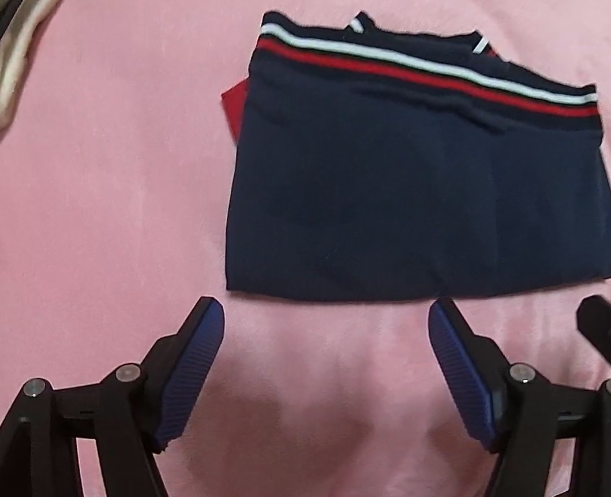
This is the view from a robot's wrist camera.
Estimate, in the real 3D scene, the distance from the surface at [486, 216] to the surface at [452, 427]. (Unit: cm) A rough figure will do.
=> My estimate is 18cm.
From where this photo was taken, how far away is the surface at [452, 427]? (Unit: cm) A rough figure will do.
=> 25cm, roughly.
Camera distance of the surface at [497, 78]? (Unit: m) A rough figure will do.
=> Its depth is about 0.26m.
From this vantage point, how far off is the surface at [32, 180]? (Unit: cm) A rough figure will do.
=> Maybe 27cm.
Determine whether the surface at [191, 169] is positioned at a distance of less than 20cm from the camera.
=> No.
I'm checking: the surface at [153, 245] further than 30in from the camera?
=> No.
